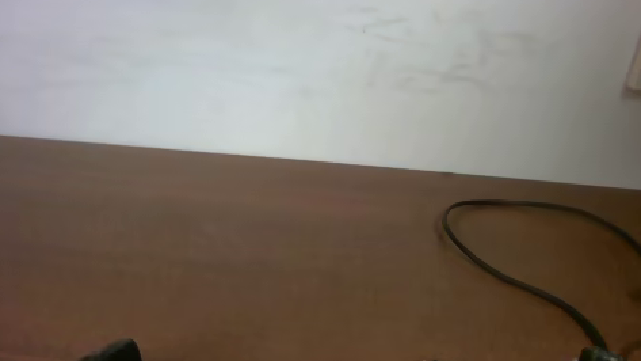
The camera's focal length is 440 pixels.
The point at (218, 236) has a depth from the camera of 46 cm.
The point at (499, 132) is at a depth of 59 cm.
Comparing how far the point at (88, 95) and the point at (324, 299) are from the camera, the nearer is the point at (324, 299).
